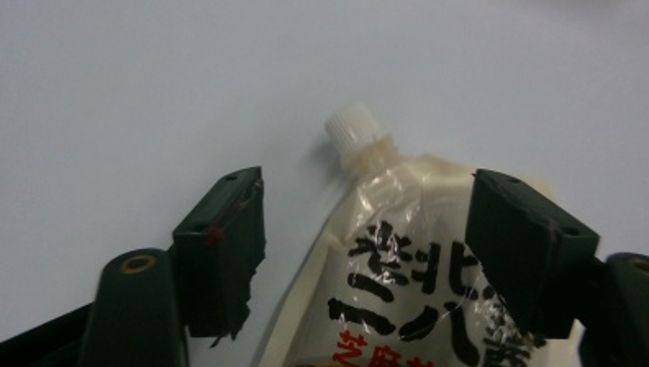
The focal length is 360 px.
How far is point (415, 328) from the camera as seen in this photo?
99 millimetres

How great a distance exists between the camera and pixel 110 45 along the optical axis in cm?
17.8

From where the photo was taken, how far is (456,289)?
4.07 inches

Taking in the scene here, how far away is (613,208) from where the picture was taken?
0.13 metres

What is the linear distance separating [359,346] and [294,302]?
0.03m

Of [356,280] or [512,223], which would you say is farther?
[356,280]

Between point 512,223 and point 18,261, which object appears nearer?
point 512,223

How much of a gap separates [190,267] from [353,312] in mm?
52

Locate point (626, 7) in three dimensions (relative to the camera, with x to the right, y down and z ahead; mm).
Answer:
(152, -89, 173)

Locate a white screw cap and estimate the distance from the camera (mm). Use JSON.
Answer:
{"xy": [353, 126], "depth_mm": 125}

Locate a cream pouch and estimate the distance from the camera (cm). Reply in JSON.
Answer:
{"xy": [413, 289], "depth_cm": 10.5}

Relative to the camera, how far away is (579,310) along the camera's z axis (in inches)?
2.67

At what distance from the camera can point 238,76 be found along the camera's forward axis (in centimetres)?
16.6

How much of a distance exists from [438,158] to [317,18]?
0.313 feet

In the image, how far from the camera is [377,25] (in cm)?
17.5

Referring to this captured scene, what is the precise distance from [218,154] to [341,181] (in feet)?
0.17

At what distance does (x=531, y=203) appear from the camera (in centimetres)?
7.6

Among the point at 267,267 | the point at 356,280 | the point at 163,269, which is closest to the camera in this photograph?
the point at 163,269

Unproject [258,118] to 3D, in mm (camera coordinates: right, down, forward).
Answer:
(-29, -28, 155)
